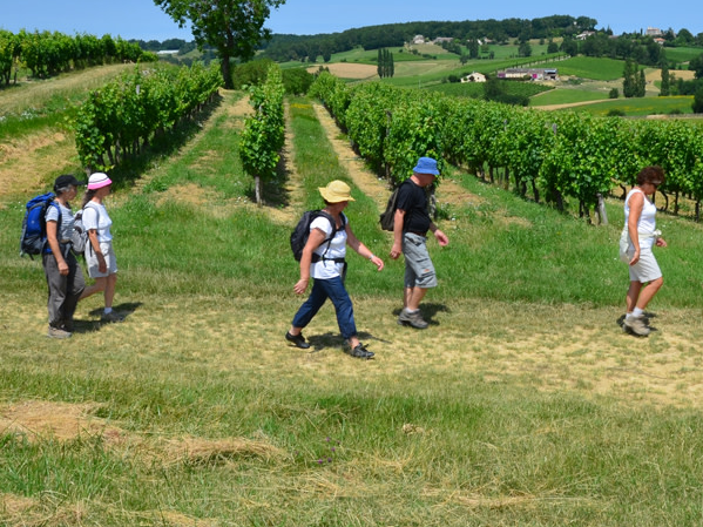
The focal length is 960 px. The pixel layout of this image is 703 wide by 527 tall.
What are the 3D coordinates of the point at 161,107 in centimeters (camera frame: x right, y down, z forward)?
(-531, -443, 2804)

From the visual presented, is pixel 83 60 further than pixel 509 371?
Yes

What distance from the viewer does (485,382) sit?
838 centimetres

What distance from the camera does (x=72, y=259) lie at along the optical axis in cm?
989

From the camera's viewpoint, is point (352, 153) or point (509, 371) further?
point (352, 153)

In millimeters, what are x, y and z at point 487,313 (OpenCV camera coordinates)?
(1631, 606, 11395)

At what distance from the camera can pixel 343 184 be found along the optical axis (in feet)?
29.5

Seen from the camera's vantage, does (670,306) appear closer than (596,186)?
Yes

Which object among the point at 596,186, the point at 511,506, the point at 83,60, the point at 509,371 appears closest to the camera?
the point at 511,506

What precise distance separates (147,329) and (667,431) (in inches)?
240

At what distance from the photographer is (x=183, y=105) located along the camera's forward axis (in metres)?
32.1

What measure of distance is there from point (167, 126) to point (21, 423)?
2477 centimetres

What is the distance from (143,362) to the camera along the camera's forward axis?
354 inches

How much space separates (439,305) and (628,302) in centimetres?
245

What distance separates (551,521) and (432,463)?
1.06m

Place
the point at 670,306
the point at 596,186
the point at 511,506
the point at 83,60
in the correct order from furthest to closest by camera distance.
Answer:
the point at 83,60
the point at 596,186
the point at 670,306
the point at 511,506

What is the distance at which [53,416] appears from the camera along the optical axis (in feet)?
21.1

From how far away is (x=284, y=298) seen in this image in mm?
12278

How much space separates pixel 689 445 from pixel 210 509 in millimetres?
2947

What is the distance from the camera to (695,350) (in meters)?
9.48

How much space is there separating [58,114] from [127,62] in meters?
46.5

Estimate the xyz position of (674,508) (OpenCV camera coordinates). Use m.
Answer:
(1.64, 1.25, 4.75)

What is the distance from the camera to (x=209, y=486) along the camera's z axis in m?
5.24
